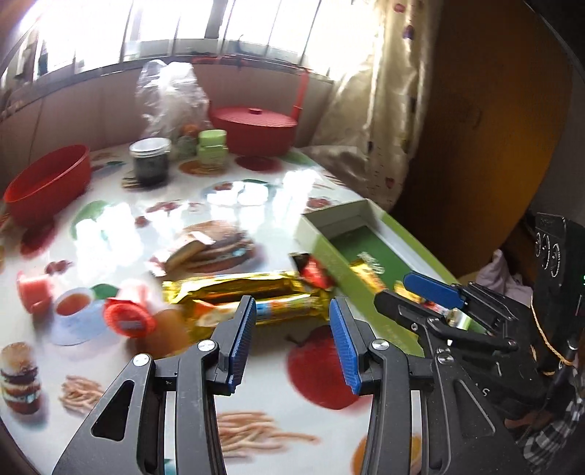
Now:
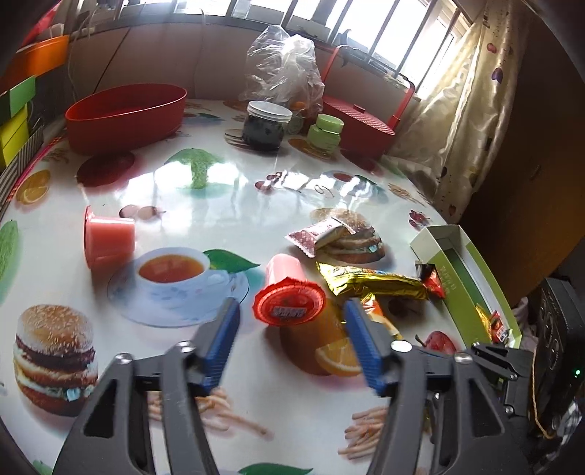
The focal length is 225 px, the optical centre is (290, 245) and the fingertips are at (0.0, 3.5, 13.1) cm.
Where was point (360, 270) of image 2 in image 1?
[202, 279]
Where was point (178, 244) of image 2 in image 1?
[76, 286]
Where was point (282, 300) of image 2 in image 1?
[116, 316]
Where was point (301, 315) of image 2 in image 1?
[142, 327]
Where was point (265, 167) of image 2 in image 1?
[148, 201]
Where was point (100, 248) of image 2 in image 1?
[31, 299]
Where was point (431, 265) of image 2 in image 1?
[305, 255]
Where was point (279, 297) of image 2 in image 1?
[111, 315]
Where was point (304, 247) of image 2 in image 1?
[158, 268]
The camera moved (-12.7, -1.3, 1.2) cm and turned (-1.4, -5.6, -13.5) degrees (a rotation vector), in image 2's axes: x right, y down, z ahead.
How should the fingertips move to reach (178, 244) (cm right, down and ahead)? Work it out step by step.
In image 1: (76, 286)
Lens distortion: too large to triangulate
Depth ≈ 16.9 cm
Right of the camera ≈ -9.2 cm
Down from the camera ≈ -0.1 cm
From the fingertips = (right, down, depth) - fingertips = (-9.2, -0.1, 16.9) - (0.0, 3.5, 13.1) = (-9.2, -3.6, 3.8) cm
Between the fingers? no
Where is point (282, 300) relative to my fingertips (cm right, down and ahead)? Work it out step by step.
In image 1: (116, 316)
Lens distortion: too large to triangulate
Depth ≈ 13.5 cm
Right of the camera = (x - centre x) · depth / focal length = (282 - 290) · 13.5 / 225 = -0.5 cm
Down from the camera = (y - centre y) · depth / focal length = (300 - 245) · 13.5 / 225 = 3.3 cm
From the fingertips = (right, down, depth) - fingertips = (-0.5, 3.3, 13.5) - (0.0, 3.5, 13.1) = (-0.5, -0.2, 0.4) cm
Between the fingers? yes
